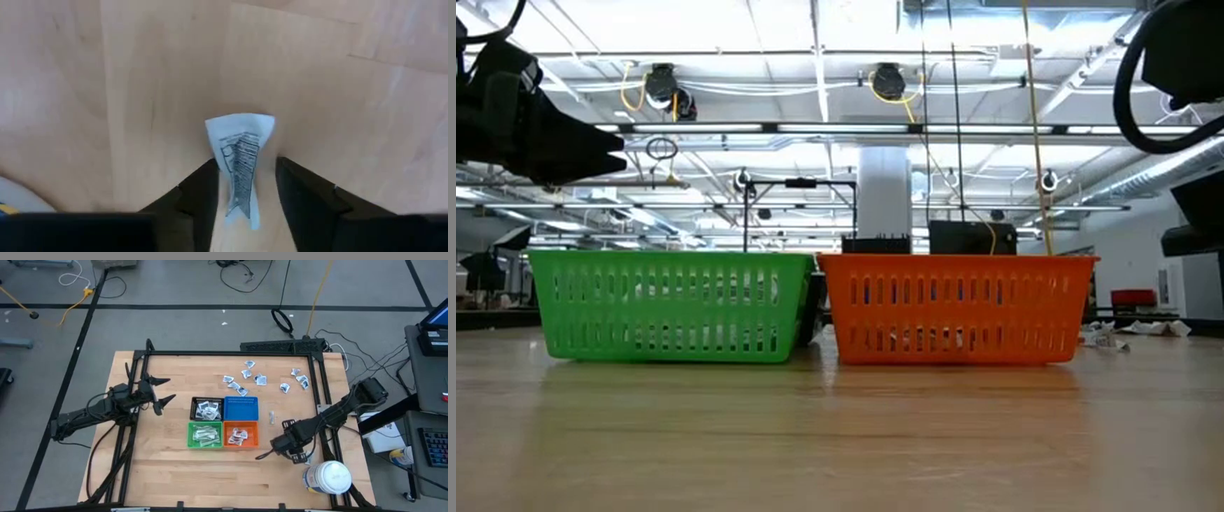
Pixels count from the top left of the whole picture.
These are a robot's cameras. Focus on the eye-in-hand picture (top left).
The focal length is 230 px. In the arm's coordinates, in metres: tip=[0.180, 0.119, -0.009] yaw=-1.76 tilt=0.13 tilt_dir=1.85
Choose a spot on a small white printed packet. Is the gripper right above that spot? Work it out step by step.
Small white printed packet: pixel (241, 164)
Where the gripper would land: (246, 165)
Offset right in the image ≈ -0.003 m
Offset up in the image ≈ 0.004 m
Image right, in the arm's axes = (cos(yaw), sin(yaw)) = (cos(-1.76), sin(-1.76)) = (-0.188, -0.982)
Image up, in the arm's axes = (-sin(yaw), cos(yaw)) = (0.982, -0.188)
Move = offset right × image right + offset up × image up = -0.003 × (-0.188, -0.982) + 0.004 × (0.982, -0.188) = (0.004, 0.002) m
New position = tip + move = (0.180, 0.119) + (0.004, 0.002) = (0.184, 0.121) m
Distance to move = √(0.004² + 0.002²) = 0.004 m
Lined up (within 0.02 m)? 0.004 < 0.02, so yes
